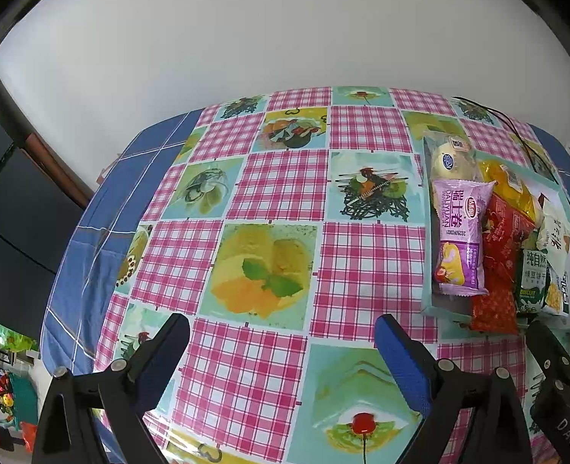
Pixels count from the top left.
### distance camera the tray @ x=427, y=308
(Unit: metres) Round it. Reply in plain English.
Along the camera's viewing axis, the tray @ x=427, y=308 is 0.16 metres out.

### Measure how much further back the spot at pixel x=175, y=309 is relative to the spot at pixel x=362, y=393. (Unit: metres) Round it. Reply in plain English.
The range offset of the spot at pixel x=175, y=309 beyond the spot at pixel x=362, y=393 is 0.08 metres.

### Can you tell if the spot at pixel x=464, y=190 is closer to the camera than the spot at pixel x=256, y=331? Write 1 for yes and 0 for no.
1

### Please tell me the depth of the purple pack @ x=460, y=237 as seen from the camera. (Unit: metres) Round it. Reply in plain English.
The estimated depth of the purple pack @ x=460, y=237 from the camera is 0.15 metres.

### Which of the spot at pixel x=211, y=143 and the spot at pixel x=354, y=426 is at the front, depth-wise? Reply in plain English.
Of the spot at pixel x=211, y=143 and the spot at pixel x=354, y=426, the camera is closer to the spot at pixel x=354, y=426.

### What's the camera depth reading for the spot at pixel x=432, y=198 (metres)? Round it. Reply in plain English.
Along the camera's viewing axis, the spot at pixel x=432, y=198 is 0.22 metres out.

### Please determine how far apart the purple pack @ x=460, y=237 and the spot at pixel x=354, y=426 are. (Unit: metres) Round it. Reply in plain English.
The distance of the purple pack @ x=460, y=237 from the spot at pixel x=354, y=426 is about 0.18 metres.

